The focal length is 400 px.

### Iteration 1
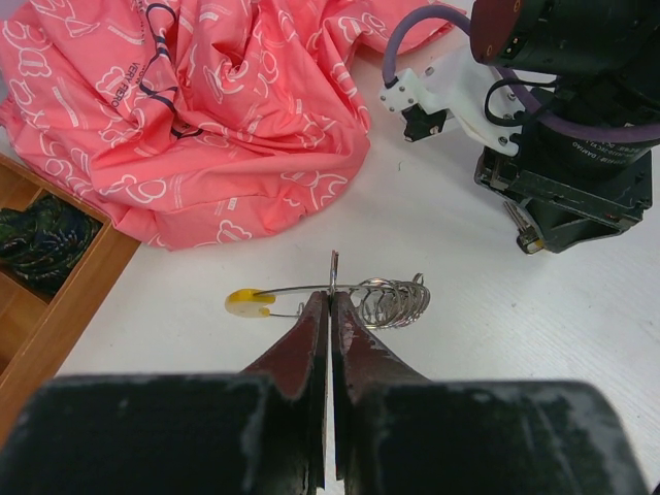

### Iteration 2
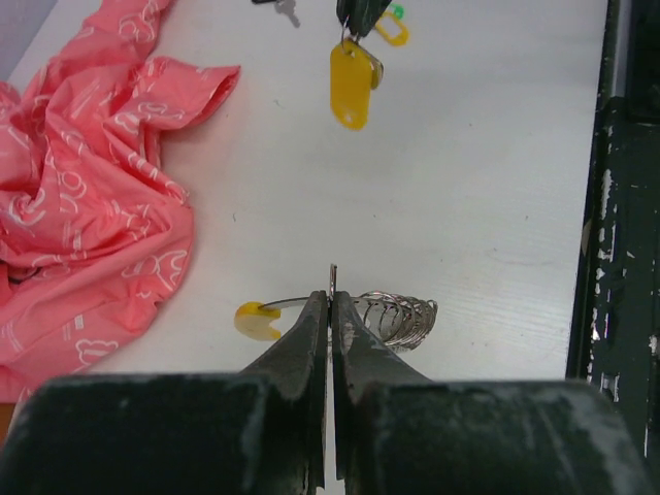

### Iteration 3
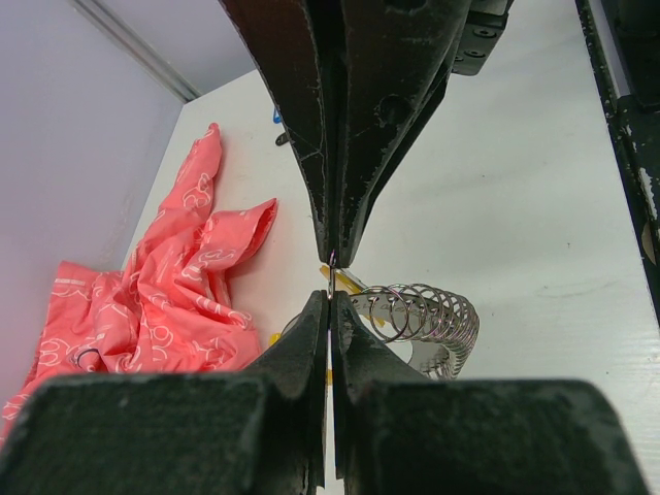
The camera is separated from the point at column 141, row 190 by 752 mm.
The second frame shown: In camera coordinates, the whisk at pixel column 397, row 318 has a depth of 161 mm.
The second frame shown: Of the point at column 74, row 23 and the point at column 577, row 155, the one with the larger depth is the point at column 74, row 23.
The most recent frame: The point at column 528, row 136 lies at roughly 381 mm from the camera.
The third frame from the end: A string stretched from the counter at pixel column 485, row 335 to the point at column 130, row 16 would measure 475 mm.
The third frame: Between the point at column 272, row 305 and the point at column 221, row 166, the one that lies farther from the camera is the point at column 221, row 166.
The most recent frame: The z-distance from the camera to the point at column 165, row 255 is 504 mm.
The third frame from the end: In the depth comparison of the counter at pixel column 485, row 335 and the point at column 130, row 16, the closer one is the counter at pixel column 485, row 335.
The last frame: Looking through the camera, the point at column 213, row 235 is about 493 mm away.
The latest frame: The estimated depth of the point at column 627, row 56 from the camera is 355 mm.
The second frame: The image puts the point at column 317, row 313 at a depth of 116 mm.
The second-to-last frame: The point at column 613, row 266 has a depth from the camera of 314 mm.
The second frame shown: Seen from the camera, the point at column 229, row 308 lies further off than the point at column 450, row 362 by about 47 mm.
